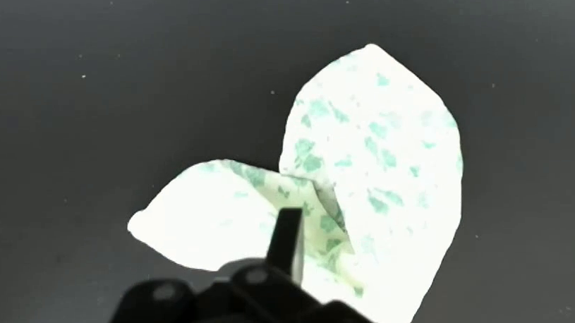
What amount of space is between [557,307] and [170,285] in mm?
382

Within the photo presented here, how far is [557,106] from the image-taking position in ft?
1.077

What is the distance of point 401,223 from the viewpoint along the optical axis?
0.293 metres

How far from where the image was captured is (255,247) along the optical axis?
0.382 meters

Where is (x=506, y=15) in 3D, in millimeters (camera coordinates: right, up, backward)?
(136, 91, -309)

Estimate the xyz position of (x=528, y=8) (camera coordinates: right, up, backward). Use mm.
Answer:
(148, 94, -306)

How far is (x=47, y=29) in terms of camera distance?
343 mm

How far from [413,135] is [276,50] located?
4.04 inches

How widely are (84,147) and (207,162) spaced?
0.086 m

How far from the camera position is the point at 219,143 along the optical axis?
363 millimetres

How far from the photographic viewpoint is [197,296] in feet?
0.388

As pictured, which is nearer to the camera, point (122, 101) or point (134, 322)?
point (134, 322)

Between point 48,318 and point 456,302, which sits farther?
point 48,318

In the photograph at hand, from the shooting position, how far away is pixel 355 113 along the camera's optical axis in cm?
31.8

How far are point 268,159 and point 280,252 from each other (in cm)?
23.5

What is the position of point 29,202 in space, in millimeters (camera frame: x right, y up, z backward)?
(-183, -30, -396)

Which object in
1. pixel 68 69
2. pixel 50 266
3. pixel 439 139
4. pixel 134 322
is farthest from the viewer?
pixel 50 266

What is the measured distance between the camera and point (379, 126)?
1.055 ft

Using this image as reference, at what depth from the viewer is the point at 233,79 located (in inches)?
13.52

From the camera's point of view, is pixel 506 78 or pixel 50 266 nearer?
pixel 506 78

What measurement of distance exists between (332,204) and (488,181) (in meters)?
0.113

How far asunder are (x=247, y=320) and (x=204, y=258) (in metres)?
0.291

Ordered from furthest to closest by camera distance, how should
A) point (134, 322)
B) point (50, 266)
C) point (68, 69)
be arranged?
point (50, 266) → point (68, 69) → point (134, 322)
